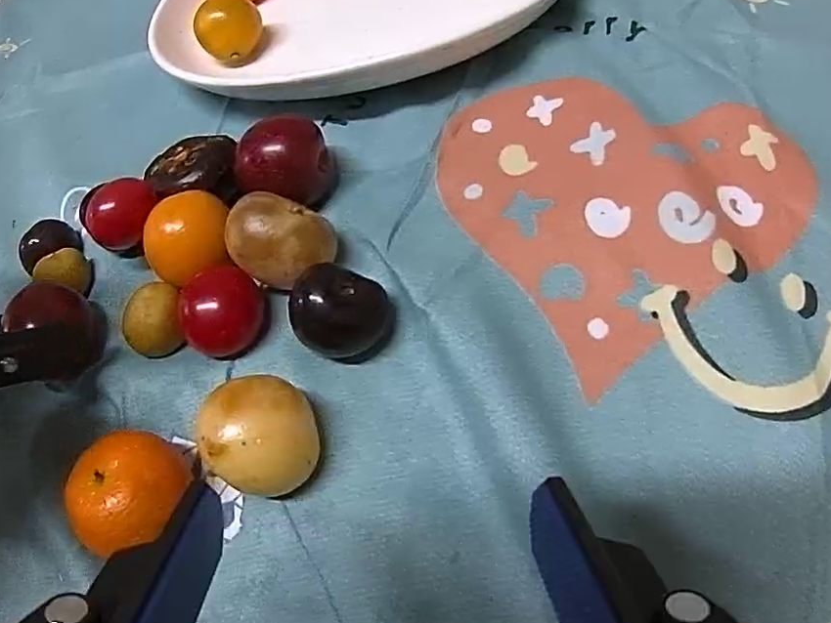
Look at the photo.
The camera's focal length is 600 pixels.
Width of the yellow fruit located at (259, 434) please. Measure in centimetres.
~3.6 centimetres
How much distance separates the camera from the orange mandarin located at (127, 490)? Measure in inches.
~6.5 inches
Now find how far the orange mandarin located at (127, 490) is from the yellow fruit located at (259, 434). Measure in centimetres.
~4.7 centimetres
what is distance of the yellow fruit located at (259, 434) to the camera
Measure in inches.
~6.5 inches
